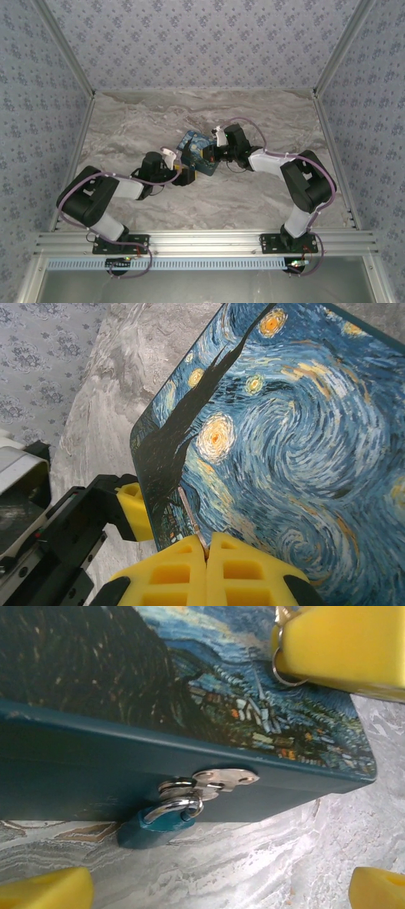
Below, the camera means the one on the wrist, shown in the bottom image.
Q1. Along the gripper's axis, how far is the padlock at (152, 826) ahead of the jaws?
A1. 1.8 cm more.

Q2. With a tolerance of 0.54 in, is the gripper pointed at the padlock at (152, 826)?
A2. no

